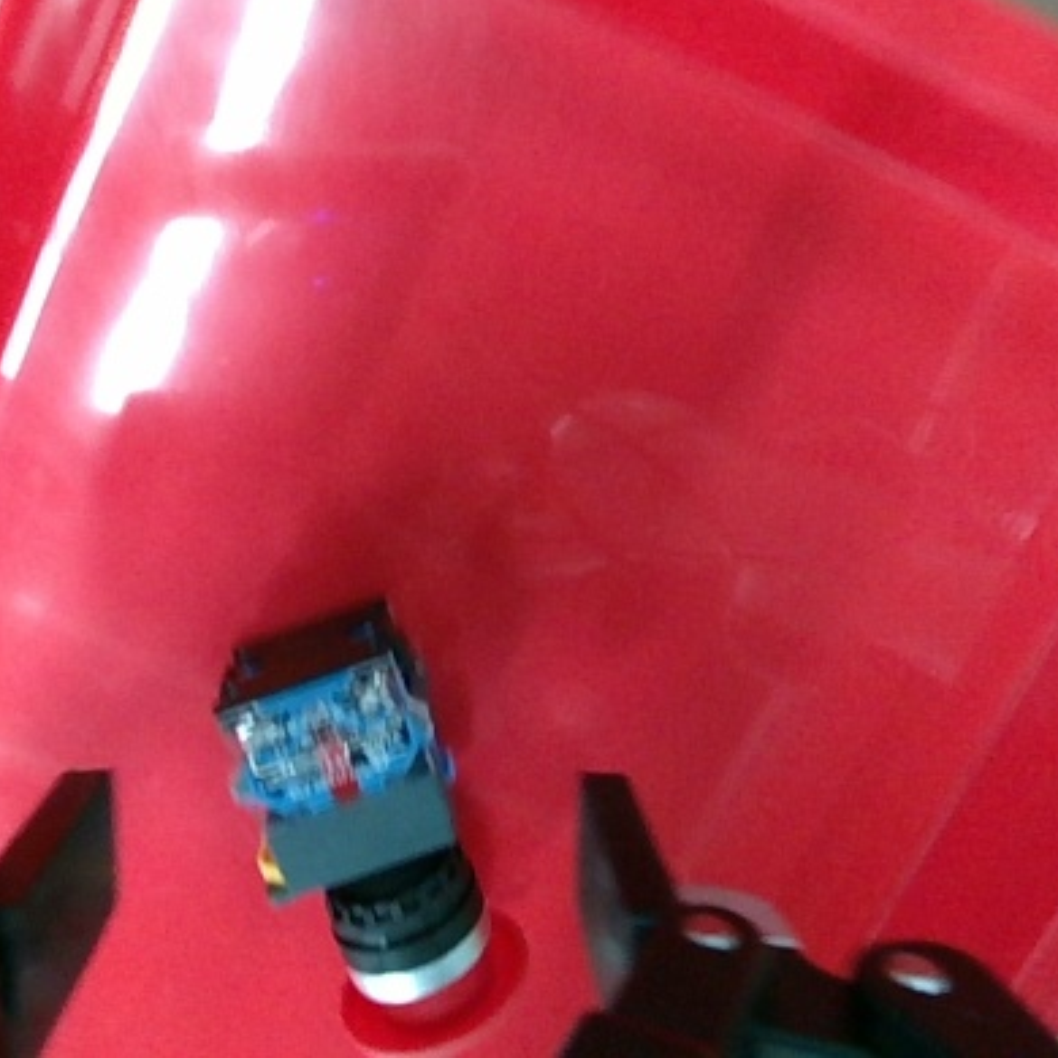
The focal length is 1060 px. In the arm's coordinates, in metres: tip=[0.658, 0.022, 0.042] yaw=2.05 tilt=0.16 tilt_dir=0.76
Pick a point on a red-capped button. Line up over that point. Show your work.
Red-capped button: pixel (337, 766)
Where the gripper would land: (347, 765)
Gap right in the image ≈ -0.002 m
Gap up in the image ≈ 0.000 m
Image right, in the arm's axes = (cos(yaw), sin(yaw)) = (cos(2.05), sin(2.05)) = (-0.461, 0.887)
Image up, in the arm's axes = (-sin(yaw), cos(yaw)) = (-0.887, -0.461)
Move = gap right × image right + gap up × image up = -0.002 × (-0.461, 0.887) + 0.000 × (-0.887, -0.461) = (0.001, -0.002) m
Target = tip + move = (0.658, 0.022) + (0.001, -0.002) = (0.659, 0.020) m
Distance to move = √(0.001² + (-0.002)²) = 0.002 m
Lined up already (within 0.02 m)? 0.002 < 0.02, so yes
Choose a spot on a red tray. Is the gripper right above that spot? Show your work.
Red tray: pixel (622, 299)
Where the gripper would land: (347, 765)
Gap right in the image ≈ 0.053 m
Gap up in the image ≈ 0.073 m
Image right, in the arm's axes = (cos(yaw), sin(yaw)) = (cos(2.05), sin(2.05)) = (-0.461, 0.887)
Image up, in the arm's axes = (-sin(yaw), cos(yaw)) = (-0.887, -0.461)
Move = gap right × image right + gap up × image up = 0.053 × (-0.461, 0.887) + 0.073 × (-0.887, -0.461) = (-0.089, 0.013) m
Target = tip + move = (0.658, 0.022) + (-0.089, 0.013) = (0.569, 0.035) m
Distance to move = √((-0.089)² + 0.013²) = 0.090 m
Lined up (within 0.02 m)? 0.090 ≥ 0.02, so no
